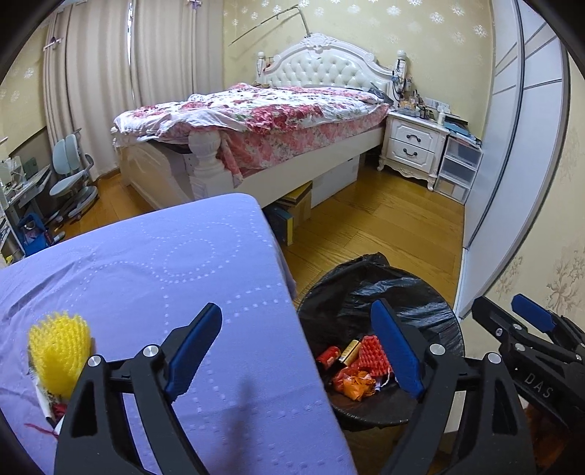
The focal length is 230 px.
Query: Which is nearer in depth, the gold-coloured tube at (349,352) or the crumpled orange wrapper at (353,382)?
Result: the crumpled orange wrapper
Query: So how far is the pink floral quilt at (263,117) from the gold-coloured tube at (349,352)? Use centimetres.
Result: 71.5 centimetres
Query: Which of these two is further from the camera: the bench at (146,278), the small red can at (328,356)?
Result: the small red can
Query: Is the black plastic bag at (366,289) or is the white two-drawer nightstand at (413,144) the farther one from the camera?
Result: the white two-drawer nightstand
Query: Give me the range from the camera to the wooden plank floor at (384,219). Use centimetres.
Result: 128.3 centimetres
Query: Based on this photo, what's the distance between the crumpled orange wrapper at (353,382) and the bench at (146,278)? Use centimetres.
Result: 30.1 centimetres
